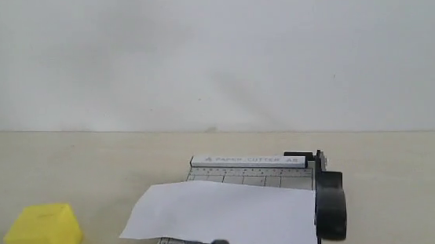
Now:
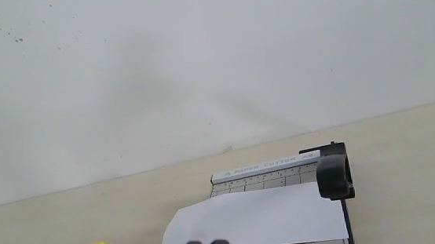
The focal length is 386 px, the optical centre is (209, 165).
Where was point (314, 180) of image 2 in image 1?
[294, 187]
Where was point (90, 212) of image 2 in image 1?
[57, 163]
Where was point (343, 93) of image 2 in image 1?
[338, 102]
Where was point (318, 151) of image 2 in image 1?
[303, 158]
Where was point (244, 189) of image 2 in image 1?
[223, 179]
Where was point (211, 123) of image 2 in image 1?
[201, 100]
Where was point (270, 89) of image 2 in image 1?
[268, 81]
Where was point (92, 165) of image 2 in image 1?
[67, 114]
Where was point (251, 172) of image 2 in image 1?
[233, 163]
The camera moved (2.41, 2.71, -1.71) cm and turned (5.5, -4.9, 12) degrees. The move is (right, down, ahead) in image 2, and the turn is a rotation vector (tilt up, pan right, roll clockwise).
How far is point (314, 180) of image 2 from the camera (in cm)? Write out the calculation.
Same point in image 1: (294, 187)
Lens distortion: small
With the camera's turn undone = (294, 187) rotated by (-5.5, 4.9, -12) degrees = (337, 203)
Disparity in x = 337 − 314 = 23 px
Pixels from centre = 337 − 209 = 128 px
Depth = (focal length × move right − pixels from centre × move ahead) / disparity = (386 × 2.41 − 128 × (-1.71)) / 23 = (930.26 − (-218.88)) / 23 = 1149.14 / 23 = 50.0 cm
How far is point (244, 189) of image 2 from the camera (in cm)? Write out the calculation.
Same point in image 1: (223, 179)
Lens distortion: small
With the camera's turn undone = (223, 179) rotated by (-5.5, 4.9, -12) degrees = (263, 210)
Disparity in y = 210 − 189 = 21 px
Pixels from centre = 210 − 165 = 45 px
Depth = (focal length × move down − pixels from centre × move ahead) / disparity = (386 × 2.71 − 45 × (-1.71)) / 21 = (1046.06 − (-76.95)) / 21 = 1123.01 / 21 = 53.5 cm
